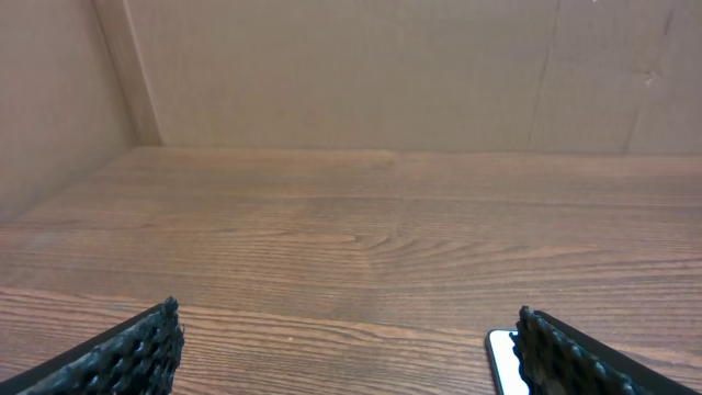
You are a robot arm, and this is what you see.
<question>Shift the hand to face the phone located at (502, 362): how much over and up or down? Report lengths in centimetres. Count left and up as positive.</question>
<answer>(-11.1, -15.0)</answer>
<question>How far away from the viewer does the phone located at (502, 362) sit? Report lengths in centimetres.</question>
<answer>25.9</answer>
